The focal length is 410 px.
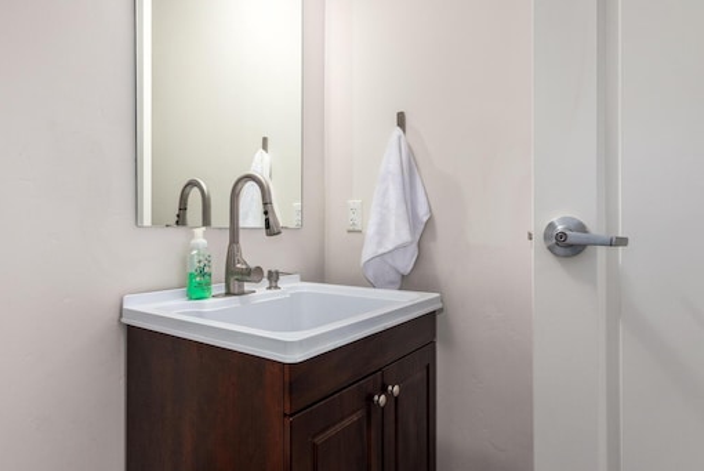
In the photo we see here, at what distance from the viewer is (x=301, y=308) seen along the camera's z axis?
136 centimetres

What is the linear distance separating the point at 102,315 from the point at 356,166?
96 centimetres

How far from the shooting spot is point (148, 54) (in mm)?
1065

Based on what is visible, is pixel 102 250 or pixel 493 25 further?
pixel 493 25

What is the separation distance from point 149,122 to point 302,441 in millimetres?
859

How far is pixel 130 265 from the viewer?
1.03 meters

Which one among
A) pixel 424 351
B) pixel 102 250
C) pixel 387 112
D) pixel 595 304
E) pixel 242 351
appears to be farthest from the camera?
pixel 387 112

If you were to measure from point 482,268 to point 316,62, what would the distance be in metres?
1.02

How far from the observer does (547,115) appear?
0.59 meters

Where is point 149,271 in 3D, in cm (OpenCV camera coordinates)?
(-53, 9, 108)

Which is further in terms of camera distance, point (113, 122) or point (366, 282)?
point (366, 282)

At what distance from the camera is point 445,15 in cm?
135

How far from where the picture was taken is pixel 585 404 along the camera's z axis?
22.6 inches

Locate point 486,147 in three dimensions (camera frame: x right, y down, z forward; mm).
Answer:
(423, -278, 1293)

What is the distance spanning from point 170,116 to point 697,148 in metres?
1.13

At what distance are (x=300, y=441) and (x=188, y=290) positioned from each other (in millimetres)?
542

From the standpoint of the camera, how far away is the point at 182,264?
45.6 inches

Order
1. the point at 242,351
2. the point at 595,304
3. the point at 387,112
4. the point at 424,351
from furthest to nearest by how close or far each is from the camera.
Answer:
1. the point at 387,112
2. the point at 424,351
3. the point at 242,351
4. the point at 595,304

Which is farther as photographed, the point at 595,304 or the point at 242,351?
the point at 242,351

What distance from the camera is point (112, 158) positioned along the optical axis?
3.26ft

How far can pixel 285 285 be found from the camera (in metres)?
1.42

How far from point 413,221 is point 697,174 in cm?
90

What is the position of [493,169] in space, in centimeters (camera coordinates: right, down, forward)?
(44, -21, 128)
